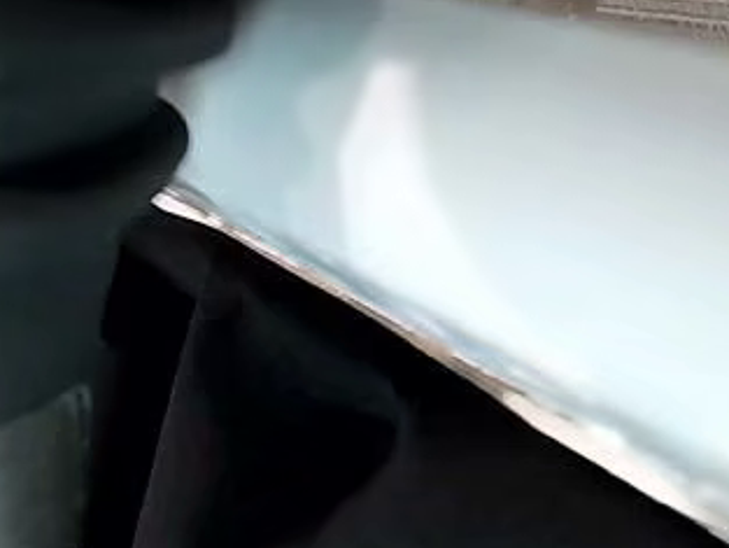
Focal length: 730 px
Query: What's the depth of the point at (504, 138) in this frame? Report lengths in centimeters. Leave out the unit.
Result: 8.2
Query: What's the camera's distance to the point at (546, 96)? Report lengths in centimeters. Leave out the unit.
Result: 8.0
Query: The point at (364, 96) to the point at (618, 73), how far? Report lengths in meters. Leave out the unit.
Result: 0.029
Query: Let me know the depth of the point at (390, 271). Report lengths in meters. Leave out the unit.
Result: 0.093
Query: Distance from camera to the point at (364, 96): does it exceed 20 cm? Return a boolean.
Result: False
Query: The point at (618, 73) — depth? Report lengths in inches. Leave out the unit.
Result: 3.0
